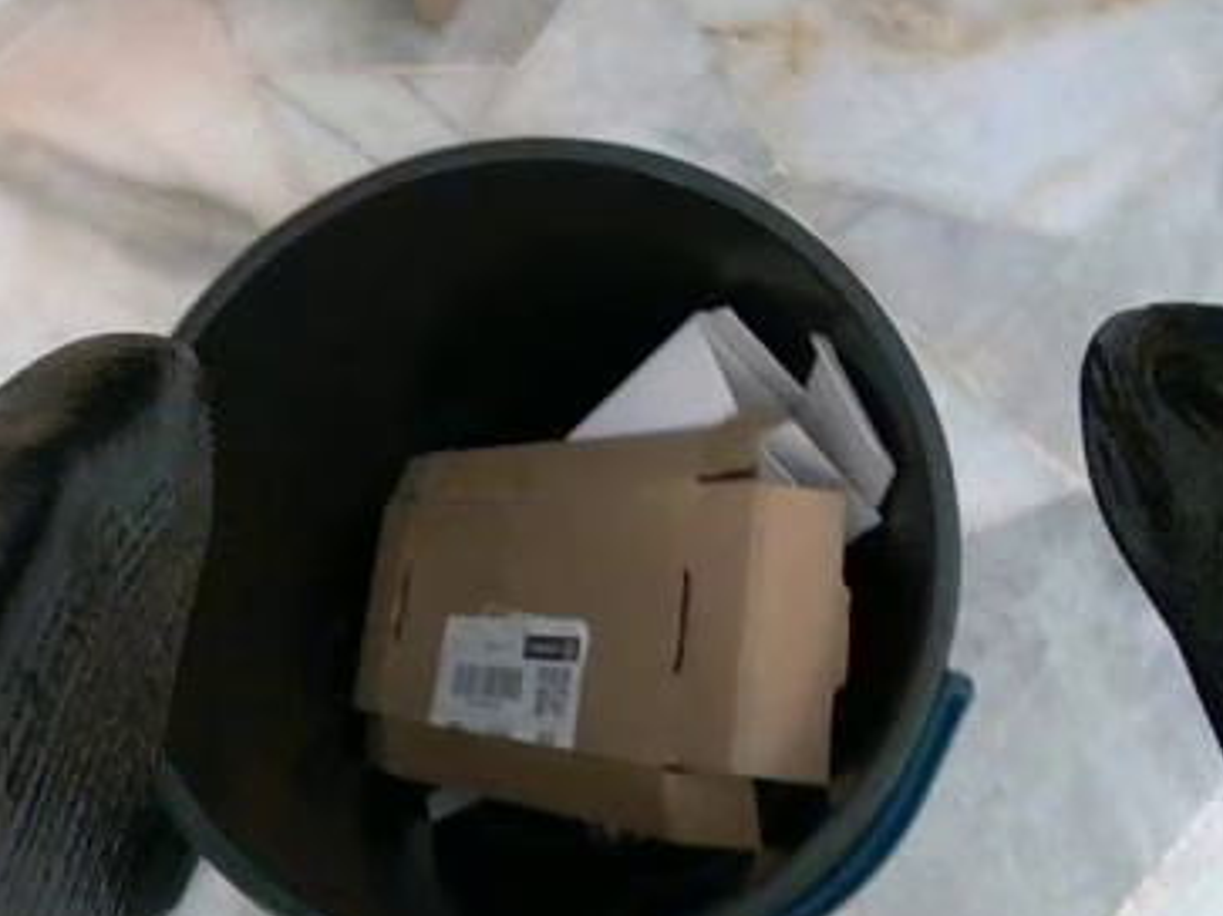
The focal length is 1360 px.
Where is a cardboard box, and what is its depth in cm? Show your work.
Pixel: (608, 628)
Endpoints: (578, 817), (639, 438)
Size in pixels = sqrt((639 - 578)^2 + (817 - 438)^2) = 384 px
Physical size: about 14.9 cm
Depth = focal length * physical size / size in pixels = 1360 * 14.9 / 384 = 52.8 cm
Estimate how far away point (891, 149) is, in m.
0.80
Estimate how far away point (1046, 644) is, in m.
0.68
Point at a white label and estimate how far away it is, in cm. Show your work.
Pixel: (510, 665)
Endpoints: (501, 735), (520, 615)
Size in pixels = sqrt((520 - 501)^2 + (735 - 615)^2) = 121 px
Physical size: about 5.0 cm
Depth = focal length * physical size / size in pixels = 1360 * 5.0 / 121 = 56.2 cm
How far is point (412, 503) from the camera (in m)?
0.65
